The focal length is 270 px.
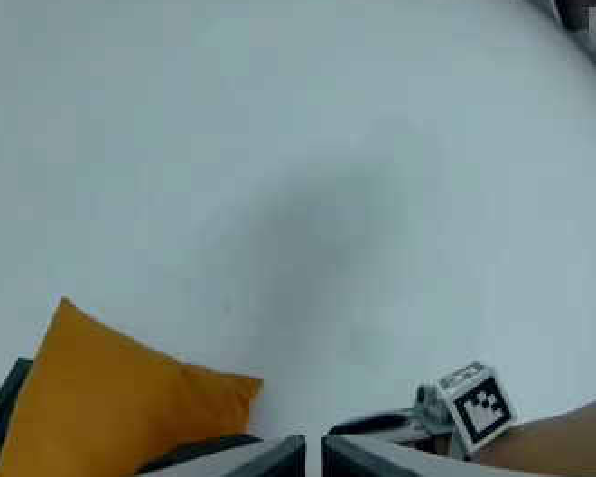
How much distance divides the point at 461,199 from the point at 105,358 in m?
0.790

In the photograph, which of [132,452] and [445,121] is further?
[445,121]

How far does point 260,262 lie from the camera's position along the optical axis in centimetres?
51.3

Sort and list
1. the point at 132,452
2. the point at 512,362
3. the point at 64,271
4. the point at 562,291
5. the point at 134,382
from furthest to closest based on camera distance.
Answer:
the point at 562,291, the point at 512,362, the point at 64,271, the point at 134,382, the point at 132,452

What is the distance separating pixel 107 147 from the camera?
20.64 inches

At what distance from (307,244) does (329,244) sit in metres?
0.043

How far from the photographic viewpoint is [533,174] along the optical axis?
2.170 feet

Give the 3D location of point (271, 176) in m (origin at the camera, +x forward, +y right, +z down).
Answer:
(0.555, -0.052, -0.125)

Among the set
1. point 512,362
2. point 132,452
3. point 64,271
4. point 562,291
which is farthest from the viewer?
point 562,291

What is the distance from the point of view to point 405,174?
0.596 meters

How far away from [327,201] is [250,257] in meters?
0.191

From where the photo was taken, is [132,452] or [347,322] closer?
[132,452]

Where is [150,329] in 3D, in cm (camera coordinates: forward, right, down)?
(45.4, -27.8, 15.9)

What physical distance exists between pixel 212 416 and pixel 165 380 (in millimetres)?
93

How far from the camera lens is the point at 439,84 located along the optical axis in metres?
0.678

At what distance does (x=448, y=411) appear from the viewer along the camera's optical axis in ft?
0.663

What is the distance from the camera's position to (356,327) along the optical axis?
1.649 feet

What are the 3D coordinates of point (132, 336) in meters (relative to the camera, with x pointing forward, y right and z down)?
(0.446, -0.315, 0.172)

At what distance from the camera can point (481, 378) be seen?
209mm

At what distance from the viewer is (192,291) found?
0.484 meters

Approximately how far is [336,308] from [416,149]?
416 millimetres

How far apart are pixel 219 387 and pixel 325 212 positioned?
382 mm

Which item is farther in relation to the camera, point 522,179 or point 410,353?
point 522,179
